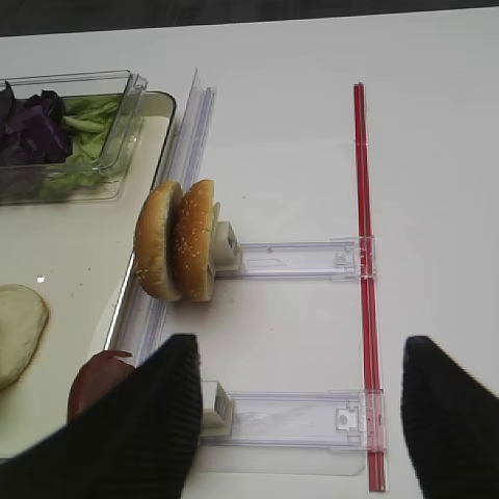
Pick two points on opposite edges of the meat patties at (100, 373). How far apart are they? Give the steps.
Actual size: about 4.7 cm
Edge pixels: (67, 400), (127, 352)
Size in pixels = sqrt((127 - 67)^2 + (400 - 352)^2) = 77 px
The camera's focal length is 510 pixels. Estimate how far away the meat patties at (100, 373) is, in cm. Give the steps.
Distance from the camera = focal length * actual size / size in pixels = 510 * 4.7 / 77 = 31.1 cm
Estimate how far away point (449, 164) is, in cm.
46.6
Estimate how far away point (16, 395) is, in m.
0.36
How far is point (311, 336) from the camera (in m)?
0.37
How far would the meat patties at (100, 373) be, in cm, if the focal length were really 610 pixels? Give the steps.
Distance from the camera = focal length * actual size / size in pixels = 610 * 4.7 / 77 = 37.2 cm
